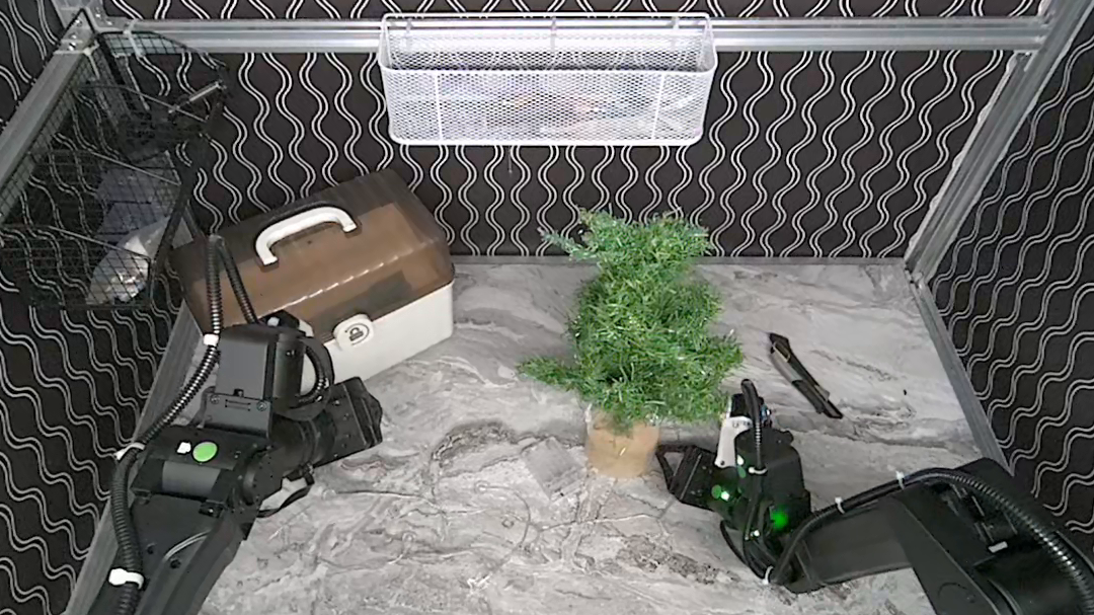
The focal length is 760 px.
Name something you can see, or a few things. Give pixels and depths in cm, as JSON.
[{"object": "small green christmas tree", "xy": [648, 348], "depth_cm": 76.1}, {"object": "black grey utility knife", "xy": [785, 361], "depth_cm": 108.7}]
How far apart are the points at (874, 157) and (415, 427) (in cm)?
77.7
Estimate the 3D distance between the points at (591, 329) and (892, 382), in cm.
55.0
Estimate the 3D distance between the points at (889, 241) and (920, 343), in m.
0.20
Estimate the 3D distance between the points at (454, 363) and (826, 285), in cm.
60.3
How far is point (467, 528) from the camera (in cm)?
93.8
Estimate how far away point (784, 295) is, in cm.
118.5
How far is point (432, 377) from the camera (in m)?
1.09
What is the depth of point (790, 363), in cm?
108.8
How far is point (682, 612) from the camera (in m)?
0.88
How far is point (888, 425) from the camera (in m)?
1.03
